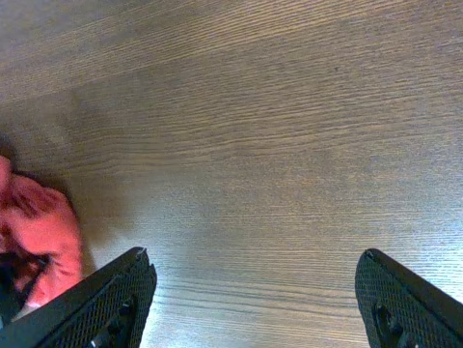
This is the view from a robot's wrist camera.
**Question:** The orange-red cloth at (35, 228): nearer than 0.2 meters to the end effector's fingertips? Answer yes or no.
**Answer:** No

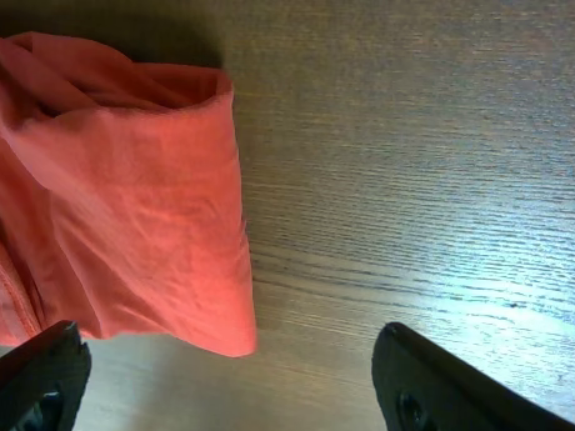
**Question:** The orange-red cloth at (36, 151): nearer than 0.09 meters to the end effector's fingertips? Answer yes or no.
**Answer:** No

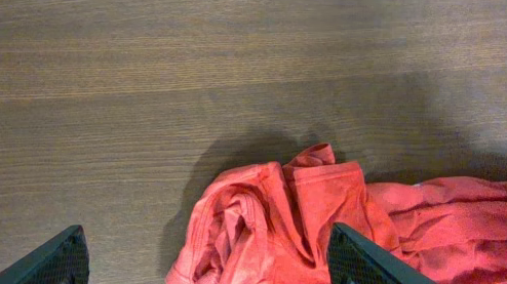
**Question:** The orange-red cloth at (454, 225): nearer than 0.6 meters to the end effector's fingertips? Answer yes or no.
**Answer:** Yes

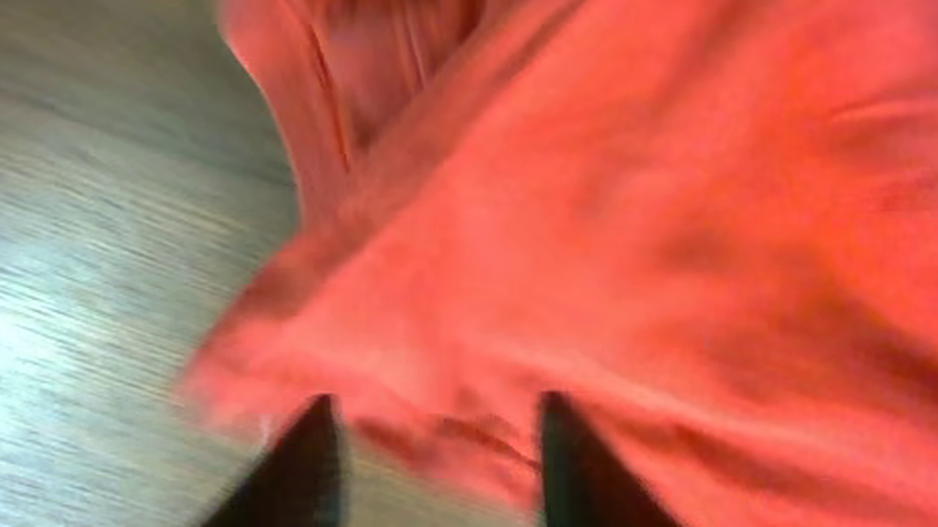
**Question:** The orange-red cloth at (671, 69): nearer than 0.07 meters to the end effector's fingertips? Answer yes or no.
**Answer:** No

